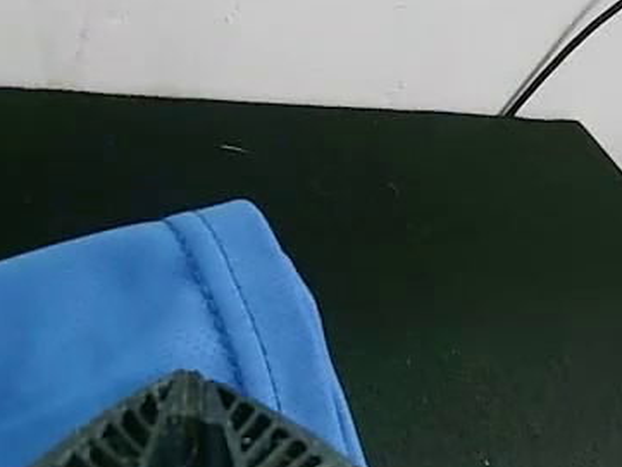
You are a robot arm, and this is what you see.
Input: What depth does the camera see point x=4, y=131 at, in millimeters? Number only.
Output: 238
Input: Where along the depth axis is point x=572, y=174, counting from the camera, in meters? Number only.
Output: 0.337
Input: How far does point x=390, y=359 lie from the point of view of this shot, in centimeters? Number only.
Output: 23.4
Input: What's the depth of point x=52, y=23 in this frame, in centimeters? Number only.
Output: 24.8
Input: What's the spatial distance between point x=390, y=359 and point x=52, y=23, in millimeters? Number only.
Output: 150
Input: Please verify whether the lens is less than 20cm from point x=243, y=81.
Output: no
